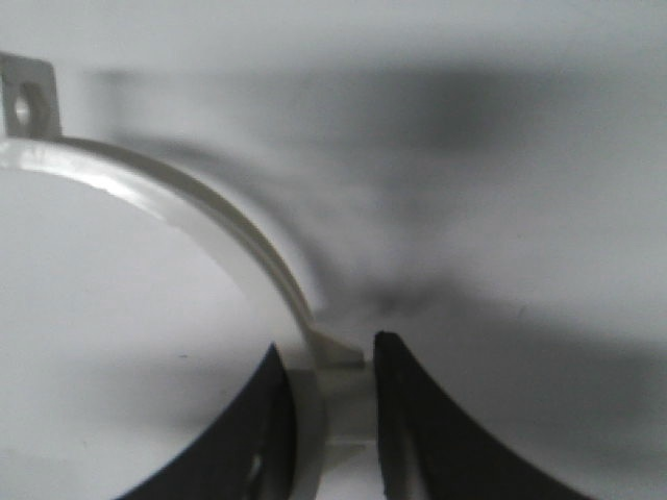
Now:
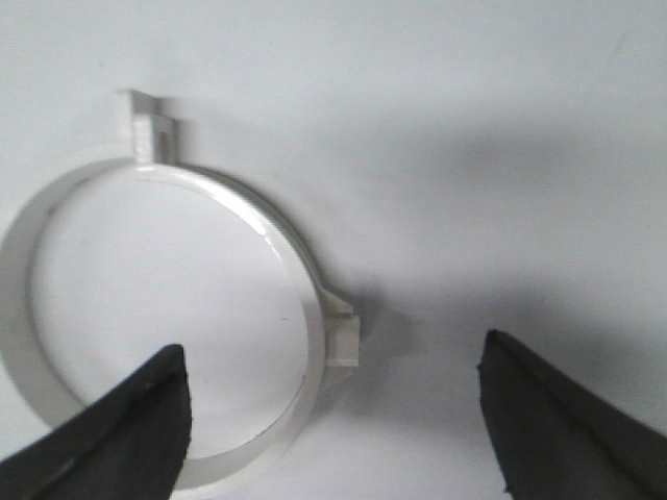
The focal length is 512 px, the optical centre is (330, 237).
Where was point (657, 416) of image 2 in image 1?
[662, 444]
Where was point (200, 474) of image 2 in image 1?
out of view
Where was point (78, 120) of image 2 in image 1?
out of view
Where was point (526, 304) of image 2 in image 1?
[501, 317]
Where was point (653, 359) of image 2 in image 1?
[659, 377]
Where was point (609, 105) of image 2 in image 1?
[606, 48]
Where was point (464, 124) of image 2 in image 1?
[412, 80]
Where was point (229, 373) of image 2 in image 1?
[117, 427]
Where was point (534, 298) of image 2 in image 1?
[510, 309]
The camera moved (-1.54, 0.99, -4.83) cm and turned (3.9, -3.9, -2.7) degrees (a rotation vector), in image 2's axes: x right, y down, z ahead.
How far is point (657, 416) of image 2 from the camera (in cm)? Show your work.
Same point in image 1: (662, 444)
Lens distortion: small
With the camera's turn undone = (662, 444) rotated by (-3.9, 3.9, 2.7) degrees = (714, 515)
Parallax in y = 515 - 416 = 99 px
Pixels from centre = 515 - 237 = 278 px
Depth = (focal length * move down - pixels from centre * move ahead) / parallax = (512 * 0.99 - 278 * (-4.83)) / 99 = (506.88 - (-1342.74)) / 99 = 1849.62 / 99 = 18.7 cm
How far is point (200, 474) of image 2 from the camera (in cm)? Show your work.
Same point in image 1: out of view, so can't triangulate
Estimated depth ≈ 19.0 cm
